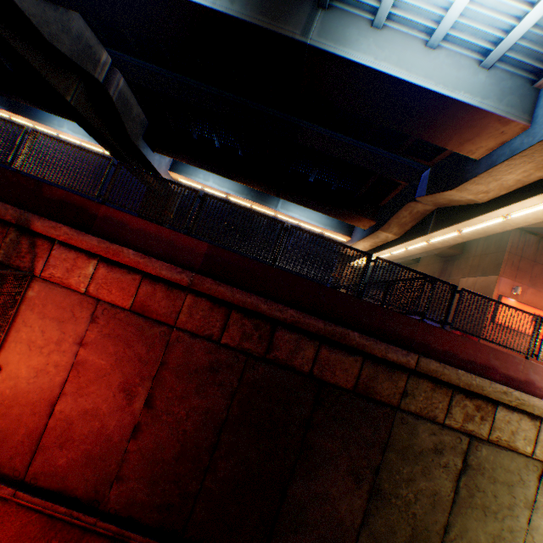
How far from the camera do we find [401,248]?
18125 mm

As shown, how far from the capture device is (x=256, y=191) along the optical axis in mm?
24797

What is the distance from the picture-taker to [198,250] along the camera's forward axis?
7.25 m

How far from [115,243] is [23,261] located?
2231 mm

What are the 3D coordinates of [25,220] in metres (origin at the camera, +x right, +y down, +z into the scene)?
(-6.14, -1.28, 6.79)

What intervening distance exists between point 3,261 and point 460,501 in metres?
12.9

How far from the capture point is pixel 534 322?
766 cm

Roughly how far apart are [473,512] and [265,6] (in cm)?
1507

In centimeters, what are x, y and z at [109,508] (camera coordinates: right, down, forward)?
(-387, 568, 651)

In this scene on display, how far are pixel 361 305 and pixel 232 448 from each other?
4857mm

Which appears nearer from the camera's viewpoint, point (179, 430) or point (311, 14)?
point (179, 430)

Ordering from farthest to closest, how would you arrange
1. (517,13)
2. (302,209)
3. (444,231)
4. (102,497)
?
1. (302,209)
2. (444,231)
3. (517,13)
4. (102,497)

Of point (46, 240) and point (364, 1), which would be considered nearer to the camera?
point (46, 240)

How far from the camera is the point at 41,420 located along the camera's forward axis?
6.61 m

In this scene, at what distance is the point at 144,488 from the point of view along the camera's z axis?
6.56 m

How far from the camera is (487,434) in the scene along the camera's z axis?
22.8ft

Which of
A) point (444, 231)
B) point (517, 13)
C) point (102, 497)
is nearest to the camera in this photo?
point (102, 497)

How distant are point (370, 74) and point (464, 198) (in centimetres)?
668

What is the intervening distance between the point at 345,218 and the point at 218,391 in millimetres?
16931

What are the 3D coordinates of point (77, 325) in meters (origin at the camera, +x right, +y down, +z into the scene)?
(-4.88, 1.36, 6.84)

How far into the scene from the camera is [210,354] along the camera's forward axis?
6875 mm

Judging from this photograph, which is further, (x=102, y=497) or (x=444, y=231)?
(x=444, y=231)

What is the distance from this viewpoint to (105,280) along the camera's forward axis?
6898 mm
